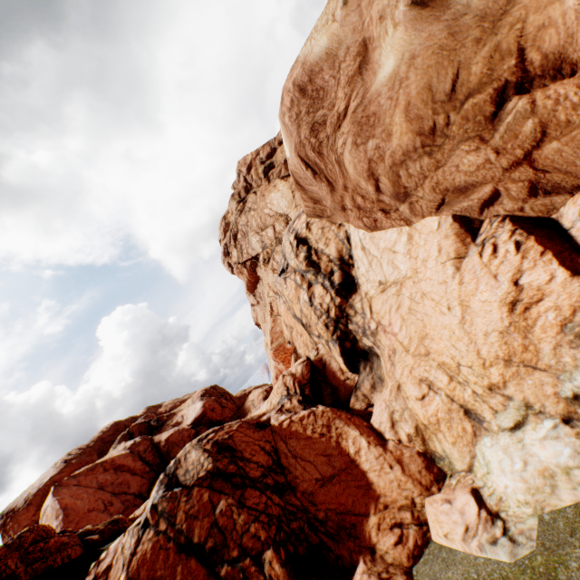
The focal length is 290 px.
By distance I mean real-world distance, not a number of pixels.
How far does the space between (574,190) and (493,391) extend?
4.82 m

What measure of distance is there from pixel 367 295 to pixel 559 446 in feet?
24.5

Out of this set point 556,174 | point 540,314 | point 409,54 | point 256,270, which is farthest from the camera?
point 256,270

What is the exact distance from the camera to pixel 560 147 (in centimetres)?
589

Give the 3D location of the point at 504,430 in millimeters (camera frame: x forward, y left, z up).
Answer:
(6414, -4740, -3097)

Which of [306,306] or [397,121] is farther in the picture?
[306,306]

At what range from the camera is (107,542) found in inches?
446

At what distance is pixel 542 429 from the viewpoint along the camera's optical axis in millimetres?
5805

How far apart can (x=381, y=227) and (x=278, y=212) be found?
19389 millimetres

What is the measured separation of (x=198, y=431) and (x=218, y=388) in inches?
603

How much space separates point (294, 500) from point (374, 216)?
32.2 feet

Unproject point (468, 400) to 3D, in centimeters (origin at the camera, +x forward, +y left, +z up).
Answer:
(729, -450, -277)

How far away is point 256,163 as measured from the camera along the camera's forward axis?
3647cm

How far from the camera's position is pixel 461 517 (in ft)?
19.8

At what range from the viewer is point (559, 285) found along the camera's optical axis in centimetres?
580

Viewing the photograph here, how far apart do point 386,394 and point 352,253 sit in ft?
20.3

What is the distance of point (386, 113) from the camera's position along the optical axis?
8.53 metres

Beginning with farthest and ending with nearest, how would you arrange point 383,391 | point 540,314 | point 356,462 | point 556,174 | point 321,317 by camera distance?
point 321,317
point 383,391
point 356,462
point 556,174
point 540,314

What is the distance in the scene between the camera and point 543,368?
591 centimetres

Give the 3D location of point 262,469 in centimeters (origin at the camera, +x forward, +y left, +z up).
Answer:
(933, 89, -579)

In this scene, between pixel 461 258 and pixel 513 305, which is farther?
pixel 461 258

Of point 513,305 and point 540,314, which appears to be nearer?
point 540,314

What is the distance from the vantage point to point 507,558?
16.1 feet
